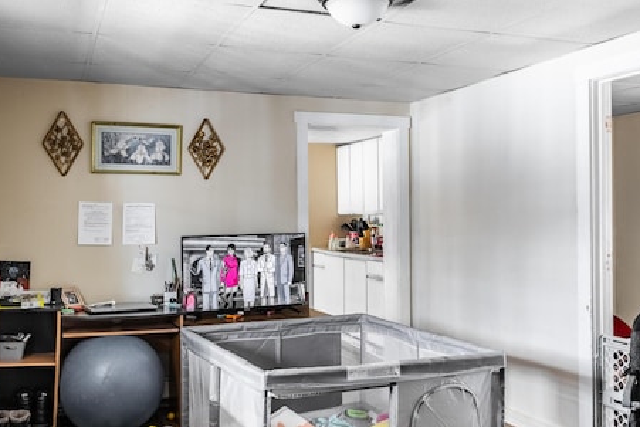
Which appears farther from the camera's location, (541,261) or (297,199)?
(297,199)

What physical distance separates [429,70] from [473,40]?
666 millimetres

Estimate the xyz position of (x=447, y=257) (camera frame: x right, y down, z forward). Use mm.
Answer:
(937, 325, 4951)

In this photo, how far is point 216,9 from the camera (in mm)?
2989

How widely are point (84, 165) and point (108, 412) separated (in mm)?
1664

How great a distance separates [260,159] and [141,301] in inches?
53.0

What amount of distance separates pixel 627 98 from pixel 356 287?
311cm

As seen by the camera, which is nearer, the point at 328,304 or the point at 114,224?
the point at 114,224

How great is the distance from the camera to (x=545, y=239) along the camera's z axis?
408 cm

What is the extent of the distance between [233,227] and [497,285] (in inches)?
74.2

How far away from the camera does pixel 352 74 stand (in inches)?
171

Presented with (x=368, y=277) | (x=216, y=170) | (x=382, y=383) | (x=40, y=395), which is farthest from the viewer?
(x=368, y=277)

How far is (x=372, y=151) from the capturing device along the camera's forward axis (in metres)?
7.11

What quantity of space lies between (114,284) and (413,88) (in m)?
2.51

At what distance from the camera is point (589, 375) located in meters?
3.79

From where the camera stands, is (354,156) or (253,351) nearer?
(253,351)

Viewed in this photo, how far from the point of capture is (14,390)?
13.8ft

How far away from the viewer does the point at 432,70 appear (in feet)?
13.9

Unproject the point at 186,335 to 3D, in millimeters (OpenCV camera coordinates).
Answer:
(-800, 732, 3939)

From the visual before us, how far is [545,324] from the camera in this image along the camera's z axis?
408 cm

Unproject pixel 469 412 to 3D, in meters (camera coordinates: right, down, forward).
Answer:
(0.72, 0.97, 3.26)

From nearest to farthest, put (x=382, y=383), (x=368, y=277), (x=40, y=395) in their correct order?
(x=382, y=383)
(x=40, y=395)
(x=368, y=277)

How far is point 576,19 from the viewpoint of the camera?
324 cm
